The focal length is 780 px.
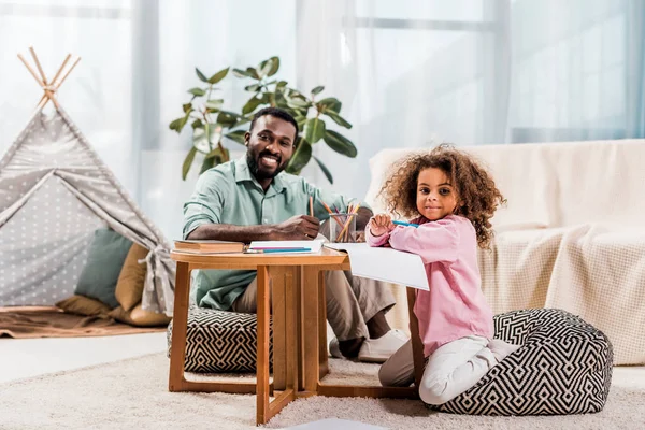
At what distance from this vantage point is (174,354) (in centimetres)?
211

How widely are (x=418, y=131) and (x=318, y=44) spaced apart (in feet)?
2.32

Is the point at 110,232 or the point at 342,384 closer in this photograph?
the point at 342,384

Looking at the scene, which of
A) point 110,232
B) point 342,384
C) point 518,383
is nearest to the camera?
point 518,383

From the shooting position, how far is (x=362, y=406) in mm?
1948

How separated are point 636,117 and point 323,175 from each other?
5.71ft

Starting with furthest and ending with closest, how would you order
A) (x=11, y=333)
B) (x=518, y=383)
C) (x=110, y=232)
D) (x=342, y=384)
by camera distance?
(x=110, y=232), (x=11, y=333), (x=342, y=384), (x=518, y=383)

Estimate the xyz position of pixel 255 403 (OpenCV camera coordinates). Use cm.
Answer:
(-17, 49, 201)

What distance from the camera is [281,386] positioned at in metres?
2.09

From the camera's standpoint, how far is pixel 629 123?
13.9 ft

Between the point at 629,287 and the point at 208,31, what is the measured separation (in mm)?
2505

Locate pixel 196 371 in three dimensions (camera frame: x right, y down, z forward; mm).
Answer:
(-393, 486, 2412)

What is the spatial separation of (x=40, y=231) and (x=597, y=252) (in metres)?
2.55

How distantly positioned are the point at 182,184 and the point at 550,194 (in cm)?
187

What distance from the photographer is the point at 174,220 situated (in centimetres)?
409

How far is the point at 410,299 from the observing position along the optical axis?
204 centimetres

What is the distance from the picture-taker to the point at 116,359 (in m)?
2.66

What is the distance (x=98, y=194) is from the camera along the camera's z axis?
3430 mm

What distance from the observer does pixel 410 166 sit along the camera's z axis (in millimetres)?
2125

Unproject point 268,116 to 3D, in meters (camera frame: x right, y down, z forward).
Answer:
(-0.18, -0.33, 2.60)

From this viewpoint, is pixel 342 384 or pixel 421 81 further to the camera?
pixel 421 81

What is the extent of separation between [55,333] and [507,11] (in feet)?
9.29

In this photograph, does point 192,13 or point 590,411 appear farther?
point 192,13
